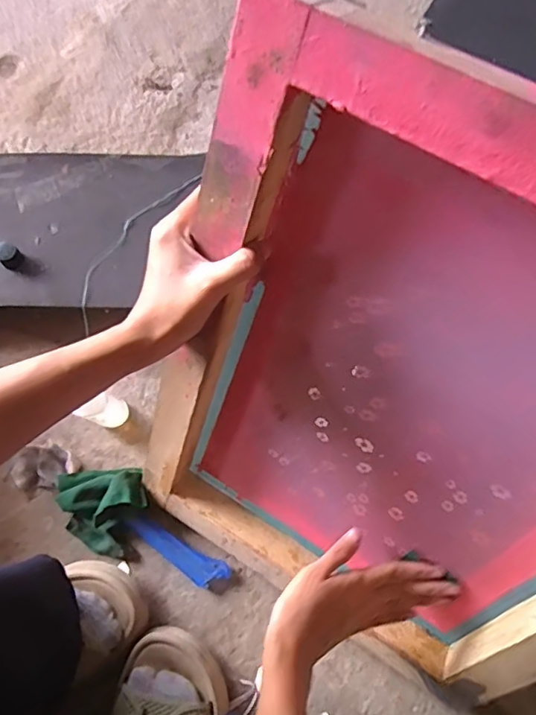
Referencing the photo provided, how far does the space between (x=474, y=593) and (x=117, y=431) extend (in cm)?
39.3

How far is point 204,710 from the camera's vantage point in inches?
19.01

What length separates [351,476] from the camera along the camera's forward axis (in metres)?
0.448

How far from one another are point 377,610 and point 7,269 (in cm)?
51.9

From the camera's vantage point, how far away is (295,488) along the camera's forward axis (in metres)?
0.494

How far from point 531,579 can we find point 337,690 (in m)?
0.232

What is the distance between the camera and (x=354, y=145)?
0.291 metres

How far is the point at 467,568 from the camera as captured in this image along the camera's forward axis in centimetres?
44.2

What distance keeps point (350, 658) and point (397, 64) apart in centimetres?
52.2

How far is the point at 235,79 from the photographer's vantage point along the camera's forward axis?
0.269m

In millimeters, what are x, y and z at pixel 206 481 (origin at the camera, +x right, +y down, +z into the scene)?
(-64, 129, 557)

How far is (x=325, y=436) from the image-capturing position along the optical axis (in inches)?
17.19

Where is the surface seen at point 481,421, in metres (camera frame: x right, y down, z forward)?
(0.141, 0.043, 0.355)

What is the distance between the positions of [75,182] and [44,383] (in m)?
0.414

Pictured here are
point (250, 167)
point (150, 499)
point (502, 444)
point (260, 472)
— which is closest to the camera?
point (250, 167)

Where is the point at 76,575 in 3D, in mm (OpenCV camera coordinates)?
(-189, 215, 531)

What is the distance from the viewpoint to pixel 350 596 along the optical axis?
44.1cm

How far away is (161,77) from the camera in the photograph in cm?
77.6

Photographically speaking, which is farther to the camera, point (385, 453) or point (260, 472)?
point (260, 472)

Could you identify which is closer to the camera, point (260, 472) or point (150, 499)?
point (260, 472)

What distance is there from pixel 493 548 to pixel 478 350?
18.9 centimetres

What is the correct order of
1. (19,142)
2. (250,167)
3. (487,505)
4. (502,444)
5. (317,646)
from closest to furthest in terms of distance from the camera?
(250,167) → (502,444) → (487,505) → (317,646) → (19,142)

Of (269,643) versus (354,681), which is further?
(354,681)
